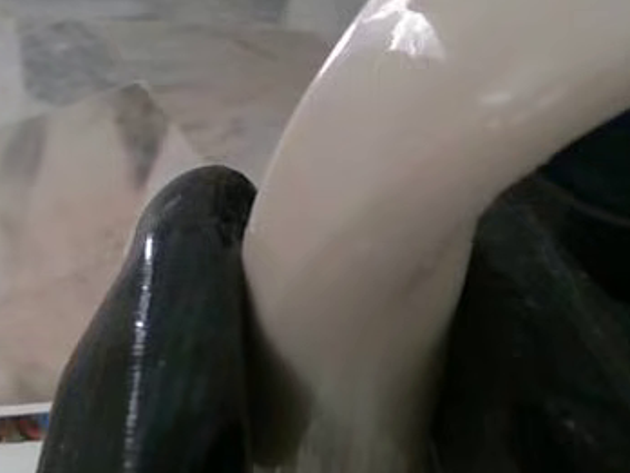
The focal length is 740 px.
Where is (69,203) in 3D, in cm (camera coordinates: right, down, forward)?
(-33.7, -4.5, 97.5)

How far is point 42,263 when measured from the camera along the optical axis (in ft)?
2.999

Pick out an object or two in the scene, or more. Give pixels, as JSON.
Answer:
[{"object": "dustpan handle", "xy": [446, 142]}]

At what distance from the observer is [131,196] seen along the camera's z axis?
3.252ft

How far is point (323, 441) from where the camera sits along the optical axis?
7.7cm

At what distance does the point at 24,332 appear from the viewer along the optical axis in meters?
0.856

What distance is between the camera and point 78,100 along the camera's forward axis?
1.100 meters

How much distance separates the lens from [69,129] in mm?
1061

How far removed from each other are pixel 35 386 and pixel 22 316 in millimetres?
97

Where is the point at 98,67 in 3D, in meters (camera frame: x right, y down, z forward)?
(-0.350, -0.274, 1.146)

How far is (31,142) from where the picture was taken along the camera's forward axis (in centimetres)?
104.1

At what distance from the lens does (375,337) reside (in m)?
0.073
